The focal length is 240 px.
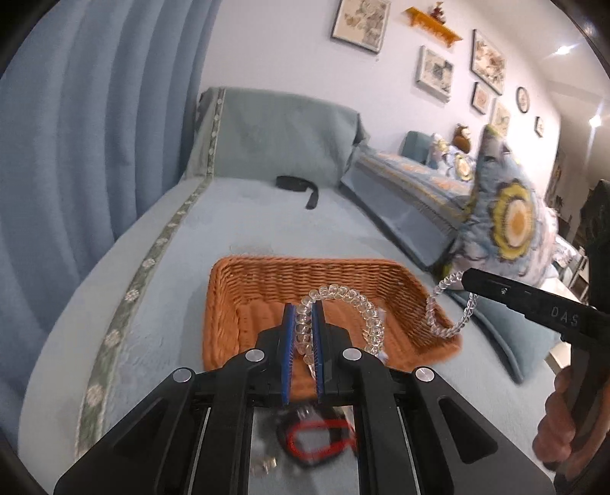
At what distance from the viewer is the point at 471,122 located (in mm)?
1251

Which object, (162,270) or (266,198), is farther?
(266,198)

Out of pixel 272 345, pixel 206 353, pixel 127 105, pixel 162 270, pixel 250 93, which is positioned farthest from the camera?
pixel 250 93

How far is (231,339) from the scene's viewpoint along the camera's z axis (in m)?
0.235

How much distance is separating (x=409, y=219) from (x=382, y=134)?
2.900ft

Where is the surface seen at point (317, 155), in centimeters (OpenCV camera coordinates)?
(6.4, -46.8, 106.7)

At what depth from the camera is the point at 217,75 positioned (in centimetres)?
91.2

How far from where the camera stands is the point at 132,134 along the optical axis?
1.504 feet

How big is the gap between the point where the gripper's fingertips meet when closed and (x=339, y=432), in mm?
139

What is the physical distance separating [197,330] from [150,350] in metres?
0.069

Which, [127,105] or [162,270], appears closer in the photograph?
[162,270]

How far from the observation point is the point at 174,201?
648mm

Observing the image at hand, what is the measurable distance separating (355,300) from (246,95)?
3.717ft

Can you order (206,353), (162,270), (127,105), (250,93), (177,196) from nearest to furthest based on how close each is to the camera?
1. (206,353)
2. (162,270)
3. (127,105)
4. (177,196)
5. (250,93)

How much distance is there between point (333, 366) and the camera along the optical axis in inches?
3.10

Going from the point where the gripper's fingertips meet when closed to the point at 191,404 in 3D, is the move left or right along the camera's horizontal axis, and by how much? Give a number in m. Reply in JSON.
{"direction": "left", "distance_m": 0.035}

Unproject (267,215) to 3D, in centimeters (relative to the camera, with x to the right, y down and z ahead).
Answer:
(-10.2, -10.1, 63.9)

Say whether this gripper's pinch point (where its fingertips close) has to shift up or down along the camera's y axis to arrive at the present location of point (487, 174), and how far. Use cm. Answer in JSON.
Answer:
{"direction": "up", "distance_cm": 20.0}

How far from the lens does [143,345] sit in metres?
0.219

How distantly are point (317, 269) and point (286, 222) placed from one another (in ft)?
1.016

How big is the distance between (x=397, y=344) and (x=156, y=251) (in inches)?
17.50

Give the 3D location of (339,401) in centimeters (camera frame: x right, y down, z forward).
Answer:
(1.2, 5.1, 6.8)

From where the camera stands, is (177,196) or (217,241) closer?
(217,241)

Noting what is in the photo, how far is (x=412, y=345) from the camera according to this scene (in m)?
0.286

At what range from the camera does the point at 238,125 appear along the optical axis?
94.4 cm

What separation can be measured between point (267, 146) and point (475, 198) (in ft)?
2.937

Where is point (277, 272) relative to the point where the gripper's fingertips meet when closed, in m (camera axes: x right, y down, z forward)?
(-0.037, -0.008, 0.190)
